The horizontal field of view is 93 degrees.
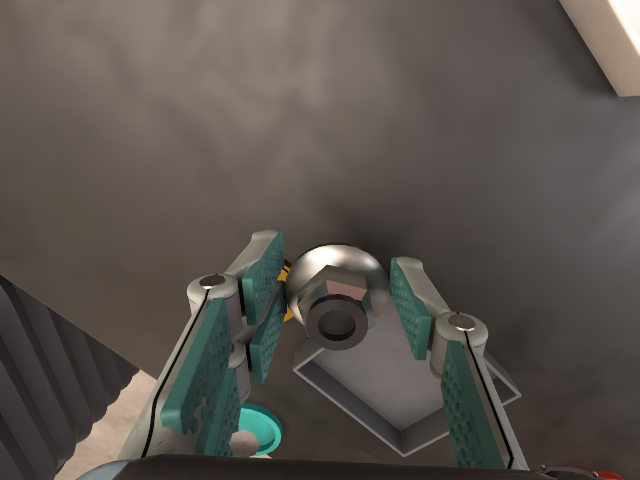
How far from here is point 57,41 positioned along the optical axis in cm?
17.3

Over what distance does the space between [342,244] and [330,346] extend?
0.147ft

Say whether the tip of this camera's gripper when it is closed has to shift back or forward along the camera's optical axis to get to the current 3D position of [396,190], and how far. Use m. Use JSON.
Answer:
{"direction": "forward", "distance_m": 0.062}

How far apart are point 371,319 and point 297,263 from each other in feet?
0.14

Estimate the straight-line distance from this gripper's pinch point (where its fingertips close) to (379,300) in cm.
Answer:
2.7

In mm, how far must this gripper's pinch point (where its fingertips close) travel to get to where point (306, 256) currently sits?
23

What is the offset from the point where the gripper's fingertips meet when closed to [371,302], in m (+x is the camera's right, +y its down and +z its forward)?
(0.016, 0.006, 0.008)

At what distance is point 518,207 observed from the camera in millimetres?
192

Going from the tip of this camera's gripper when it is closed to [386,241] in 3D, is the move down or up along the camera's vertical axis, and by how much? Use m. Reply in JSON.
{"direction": "up", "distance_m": 0.021}

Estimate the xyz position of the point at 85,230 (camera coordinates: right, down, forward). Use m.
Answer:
(-0.169, -0.007, 0.218)

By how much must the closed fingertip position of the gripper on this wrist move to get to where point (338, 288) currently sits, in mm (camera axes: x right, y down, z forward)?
(0, -2, -5)

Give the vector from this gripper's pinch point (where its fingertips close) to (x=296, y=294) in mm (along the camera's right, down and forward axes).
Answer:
(-19, 4, 16)

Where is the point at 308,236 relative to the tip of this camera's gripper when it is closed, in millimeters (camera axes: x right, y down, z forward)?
(-15, -25, 78)

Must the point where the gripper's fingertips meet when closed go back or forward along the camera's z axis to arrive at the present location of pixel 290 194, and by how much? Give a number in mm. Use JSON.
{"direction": "forward", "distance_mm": 68}

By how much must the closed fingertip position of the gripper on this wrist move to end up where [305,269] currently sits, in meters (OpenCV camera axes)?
(-0.014, -0.009, 0.010)

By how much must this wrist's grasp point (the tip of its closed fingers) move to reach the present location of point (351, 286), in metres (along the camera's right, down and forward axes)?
(0.006, -0.003, -0.004)

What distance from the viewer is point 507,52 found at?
161mm

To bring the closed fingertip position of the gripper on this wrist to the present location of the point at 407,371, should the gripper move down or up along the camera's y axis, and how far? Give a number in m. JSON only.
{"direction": "down", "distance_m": 0.084}

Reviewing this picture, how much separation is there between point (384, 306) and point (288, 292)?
1.87 inches

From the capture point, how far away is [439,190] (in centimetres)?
19.1
